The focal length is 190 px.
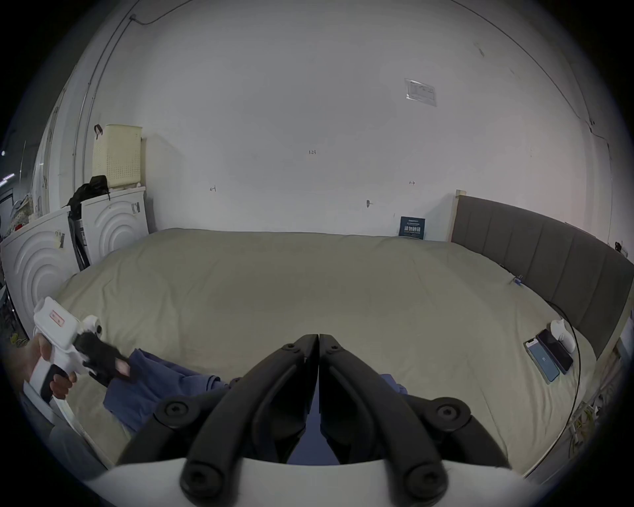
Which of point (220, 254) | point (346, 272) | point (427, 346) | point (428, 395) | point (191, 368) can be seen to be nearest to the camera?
point (428, 395)

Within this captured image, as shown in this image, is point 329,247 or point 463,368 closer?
point 463,368

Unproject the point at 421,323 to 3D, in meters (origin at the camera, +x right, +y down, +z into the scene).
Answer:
(0.231, 0.154, 0.356)

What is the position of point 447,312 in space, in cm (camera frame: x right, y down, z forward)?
(32.3, 14.5, 37.8)

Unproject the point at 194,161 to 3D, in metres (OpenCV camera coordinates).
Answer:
(-0.802, -0.605, 0.967)

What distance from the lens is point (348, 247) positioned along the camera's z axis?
82.5cm

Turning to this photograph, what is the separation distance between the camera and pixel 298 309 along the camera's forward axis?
403 millimetres

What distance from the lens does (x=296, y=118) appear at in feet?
2.878

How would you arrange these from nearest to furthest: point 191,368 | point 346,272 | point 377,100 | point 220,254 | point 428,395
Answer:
point 428,395 < point 191,368 < point 346,272 < point 220,254 < point 377,100

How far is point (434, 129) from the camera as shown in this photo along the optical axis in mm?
845

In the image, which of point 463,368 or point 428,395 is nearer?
point 428,395

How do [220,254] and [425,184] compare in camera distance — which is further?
[425,184]

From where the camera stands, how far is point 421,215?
41.14 inches

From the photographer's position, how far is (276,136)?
0.918m

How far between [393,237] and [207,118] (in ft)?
4.579

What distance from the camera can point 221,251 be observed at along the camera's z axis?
72.1 centimetres

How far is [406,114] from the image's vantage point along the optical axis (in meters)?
0.831

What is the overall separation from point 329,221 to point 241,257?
1.923 ft

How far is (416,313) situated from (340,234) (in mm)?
770

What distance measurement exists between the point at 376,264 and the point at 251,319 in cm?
46.2

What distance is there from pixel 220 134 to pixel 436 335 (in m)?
1.372

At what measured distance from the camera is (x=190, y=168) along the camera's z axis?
38.61 inches

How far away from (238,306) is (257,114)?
3.491 feet
